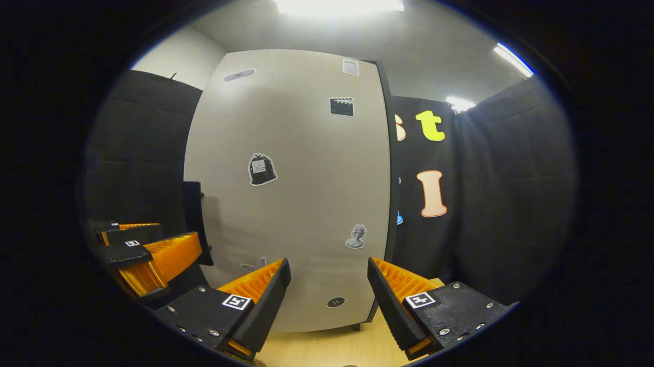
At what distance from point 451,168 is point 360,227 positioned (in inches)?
34.48

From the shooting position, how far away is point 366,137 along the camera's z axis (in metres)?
0.279

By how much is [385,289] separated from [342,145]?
235 mm

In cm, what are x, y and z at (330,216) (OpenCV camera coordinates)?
(0.6, 5.9, 25.4)

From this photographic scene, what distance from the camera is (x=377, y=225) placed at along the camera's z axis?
0.931 ft

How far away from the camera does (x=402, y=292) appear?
0.077 metres

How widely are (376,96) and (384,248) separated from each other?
0.356 metres

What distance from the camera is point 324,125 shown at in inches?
9.95

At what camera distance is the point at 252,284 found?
8.8 cm

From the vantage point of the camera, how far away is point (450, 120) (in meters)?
0.860

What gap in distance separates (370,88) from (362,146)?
16.2 cm

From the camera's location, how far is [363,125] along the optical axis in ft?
0.910

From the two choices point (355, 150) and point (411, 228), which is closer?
point (355, 150)

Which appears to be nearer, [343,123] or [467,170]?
[343,123]

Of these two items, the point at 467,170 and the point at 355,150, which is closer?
the point at 355,150

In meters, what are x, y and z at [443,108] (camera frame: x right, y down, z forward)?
(0.889, -0.661, 0.895)

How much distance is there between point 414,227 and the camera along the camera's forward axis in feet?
2.439
